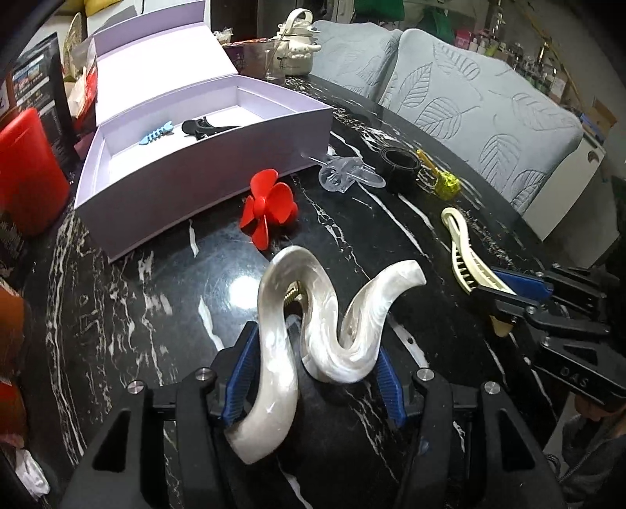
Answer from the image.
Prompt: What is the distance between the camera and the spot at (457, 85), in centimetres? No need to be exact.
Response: 32 cm

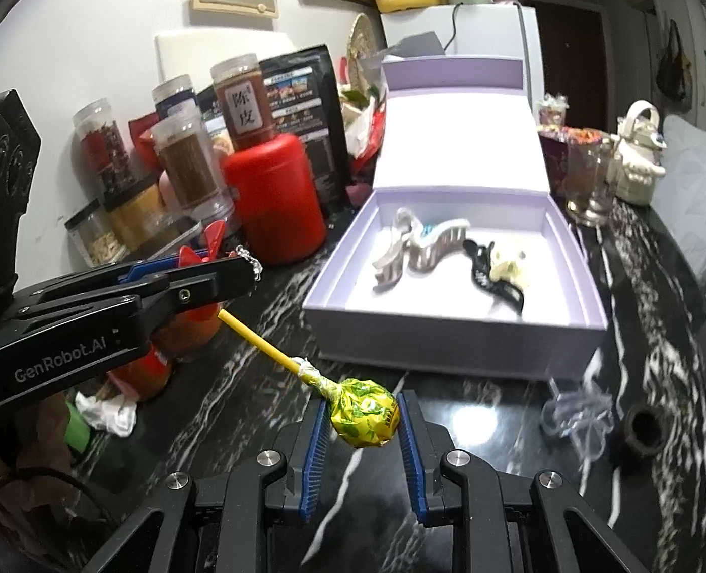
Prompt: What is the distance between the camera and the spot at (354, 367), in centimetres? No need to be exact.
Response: 25 cm

